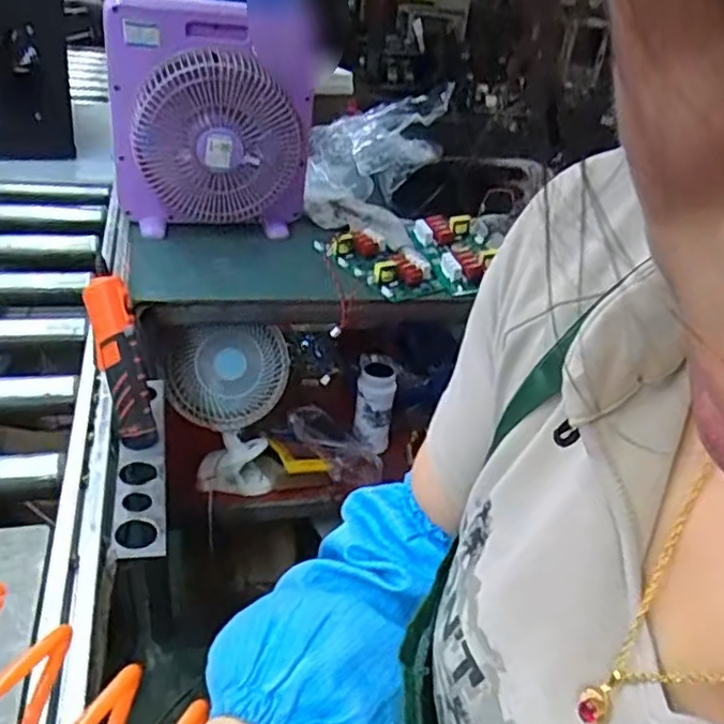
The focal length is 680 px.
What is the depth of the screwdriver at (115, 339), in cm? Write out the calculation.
Opposite edges: (97, 254), (138, 449)
Physical size parallel to the image plane ≈ 22.5 cm
Size in pixels = sqrt((138 - 97)^2 + (449 - 254)^2) = 199 px
Distance from the camera = focal length * physical size / size in pixels = 680 * 22.5 / 199 = 76.9 cm
